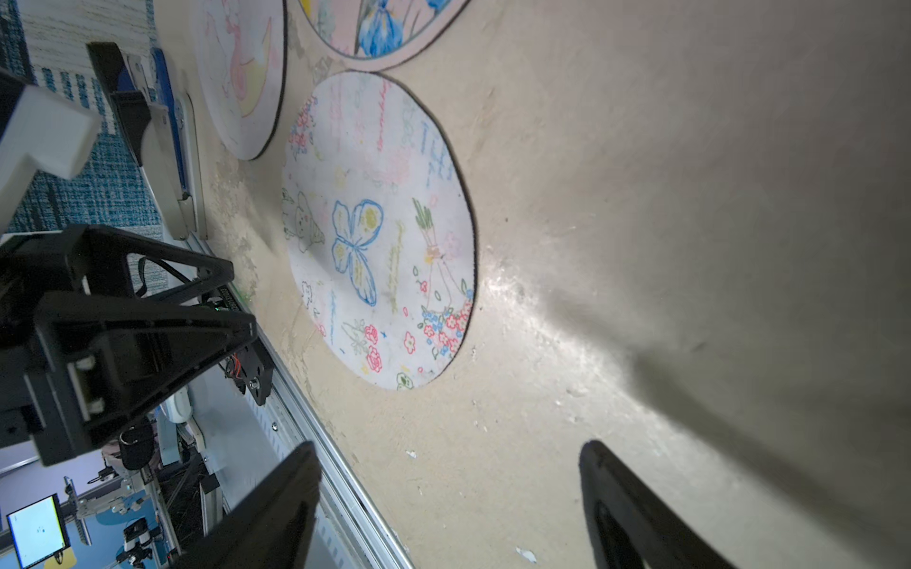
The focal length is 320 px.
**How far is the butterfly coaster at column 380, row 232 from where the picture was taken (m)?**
Maybe 0.183 m.

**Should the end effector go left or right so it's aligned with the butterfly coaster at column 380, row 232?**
Easy: left.

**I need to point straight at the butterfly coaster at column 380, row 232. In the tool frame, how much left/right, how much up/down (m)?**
Move the gripper 0.041 m to the left and 0.030 m up.

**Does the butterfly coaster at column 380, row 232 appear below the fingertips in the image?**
No.

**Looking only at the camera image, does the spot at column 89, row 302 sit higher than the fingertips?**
Yes.

